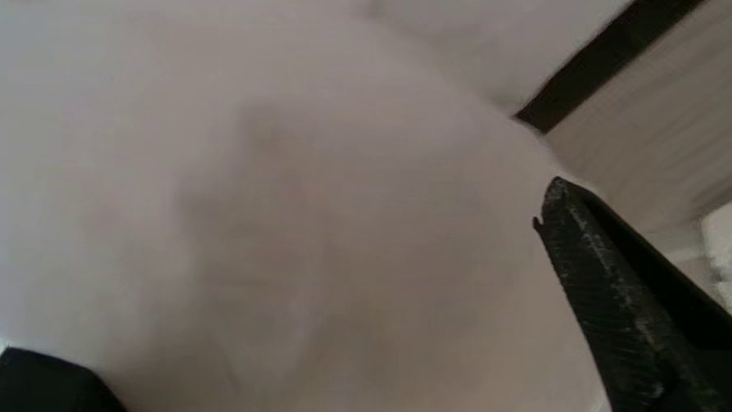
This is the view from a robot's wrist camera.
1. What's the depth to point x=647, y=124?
Roughly 403 millimeters from the viewpoint.
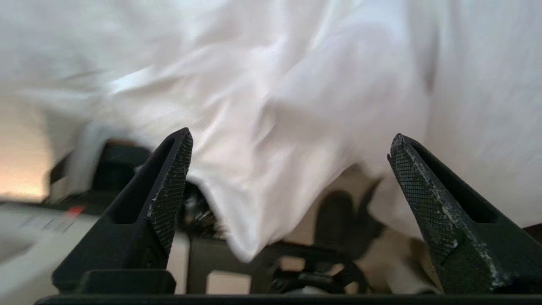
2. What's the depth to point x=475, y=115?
Roughly 224 millimeters from the viewpoint.
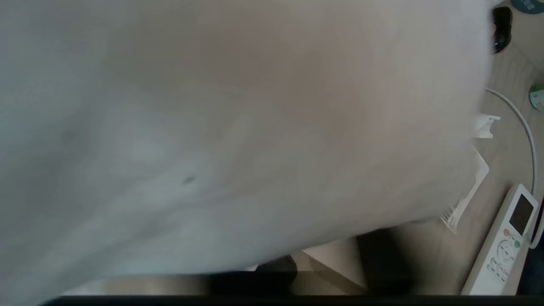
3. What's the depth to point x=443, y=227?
Roughly 355 millimeters from the viewpoint.
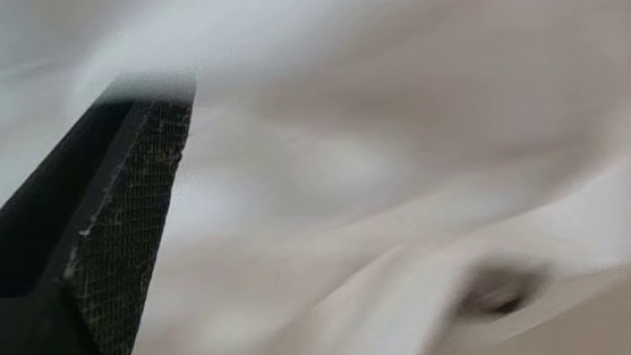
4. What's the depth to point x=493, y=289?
Roughly 356 millimeters from the viewpoint.
